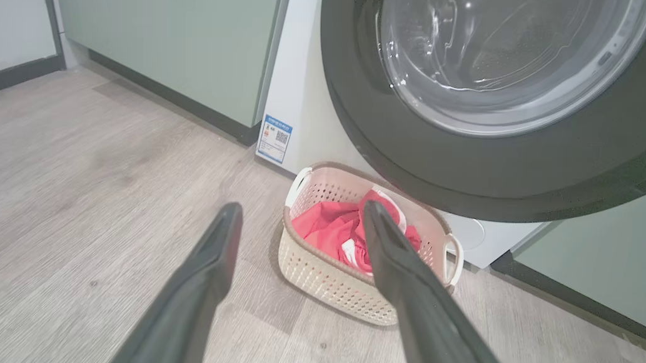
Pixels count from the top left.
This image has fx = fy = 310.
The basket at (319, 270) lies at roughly 48.0 cm from the camera.
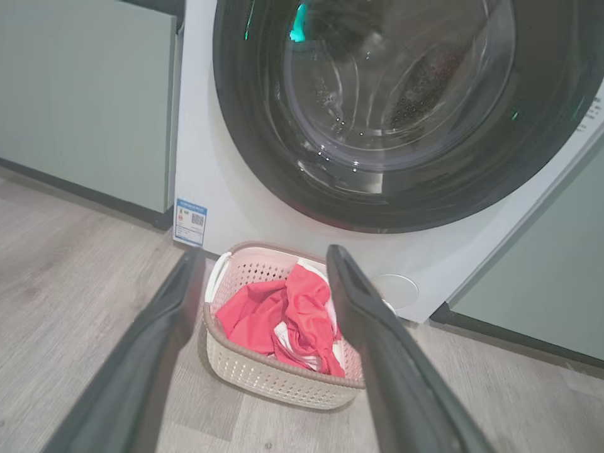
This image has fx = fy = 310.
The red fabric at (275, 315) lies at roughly 55.1 cm from the camera.
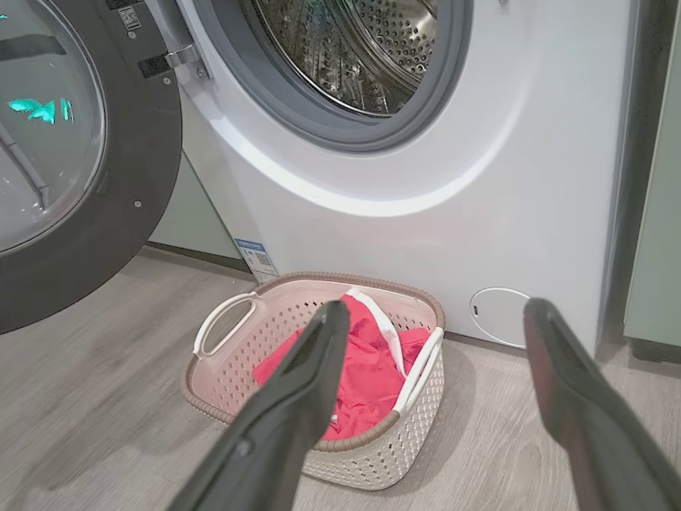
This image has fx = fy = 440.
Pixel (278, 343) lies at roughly 69.3 cm from the camera.
